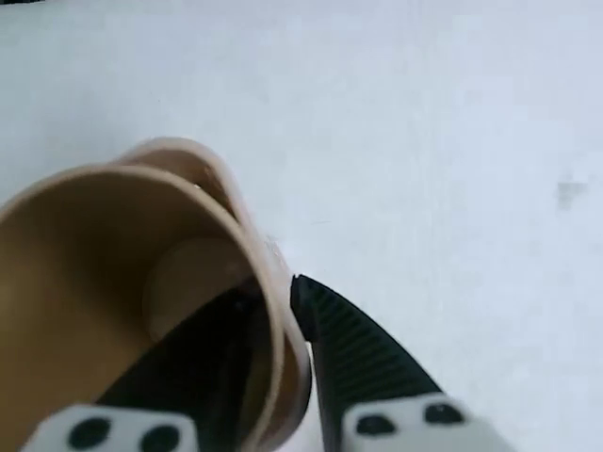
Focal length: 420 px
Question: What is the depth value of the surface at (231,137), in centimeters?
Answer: 26.3 cm

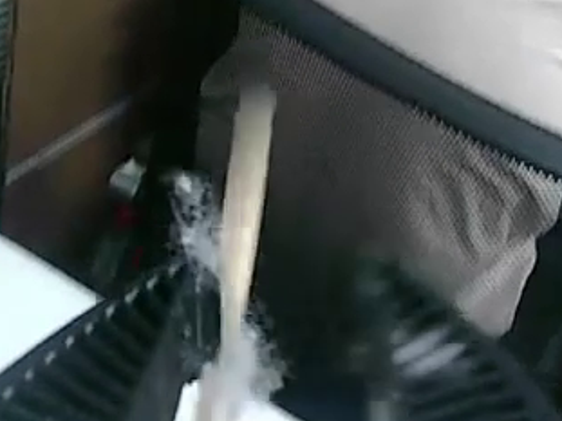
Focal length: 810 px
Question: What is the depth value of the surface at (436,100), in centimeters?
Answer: 46.3 cm

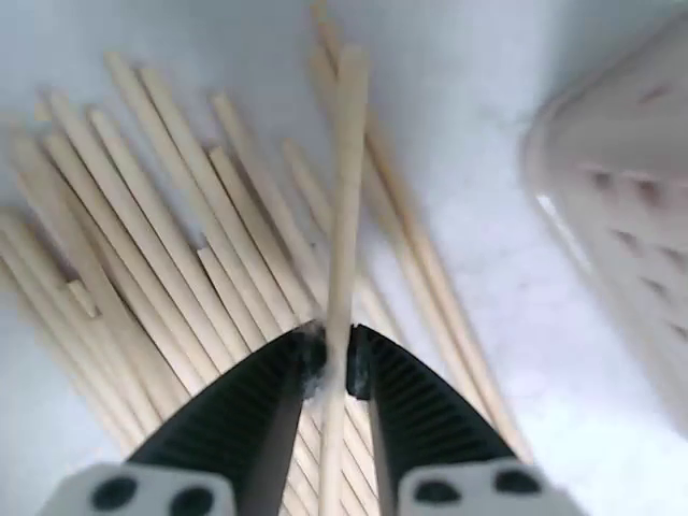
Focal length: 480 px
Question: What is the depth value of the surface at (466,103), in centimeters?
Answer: 13.1 cm

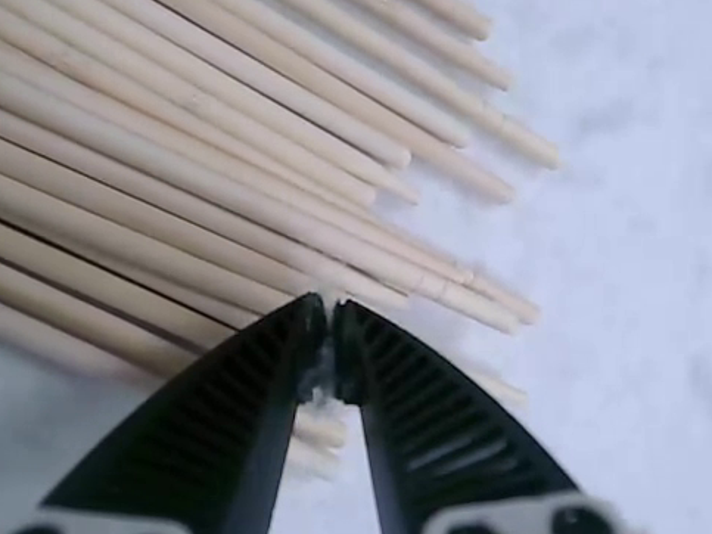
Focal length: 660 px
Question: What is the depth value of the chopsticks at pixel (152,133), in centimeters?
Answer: 14.4 cm

